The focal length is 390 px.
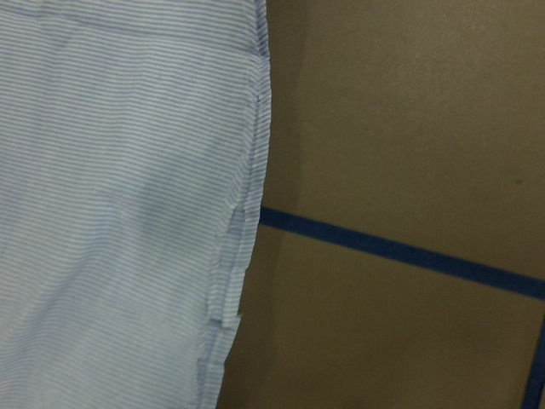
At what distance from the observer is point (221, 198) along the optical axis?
0.20 metres

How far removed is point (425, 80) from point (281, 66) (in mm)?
77

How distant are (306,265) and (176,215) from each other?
7.4 cm

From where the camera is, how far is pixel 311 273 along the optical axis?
0.21 meters

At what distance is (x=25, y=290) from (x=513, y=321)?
0.26 meters

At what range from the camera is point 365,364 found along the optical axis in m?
0.21

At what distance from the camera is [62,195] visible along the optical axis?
21.2 cm

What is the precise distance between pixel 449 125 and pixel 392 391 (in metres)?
0.14

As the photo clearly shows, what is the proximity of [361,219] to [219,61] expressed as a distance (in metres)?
0.11

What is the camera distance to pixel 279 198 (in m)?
0.21

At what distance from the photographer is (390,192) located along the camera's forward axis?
8.23 inches

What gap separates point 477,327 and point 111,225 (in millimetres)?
197

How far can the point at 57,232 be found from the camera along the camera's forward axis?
0.21 metres

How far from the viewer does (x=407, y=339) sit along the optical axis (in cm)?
20.5

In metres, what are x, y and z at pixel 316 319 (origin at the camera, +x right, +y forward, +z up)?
(0.023, 0.210, -0.062)

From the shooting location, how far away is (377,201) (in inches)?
8.25

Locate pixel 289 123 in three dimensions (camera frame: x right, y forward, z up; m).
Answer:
(0.008, 0.215, 0.043)

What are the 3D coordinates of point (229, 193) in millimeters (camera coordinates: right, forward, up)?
(-23, 202, 5)
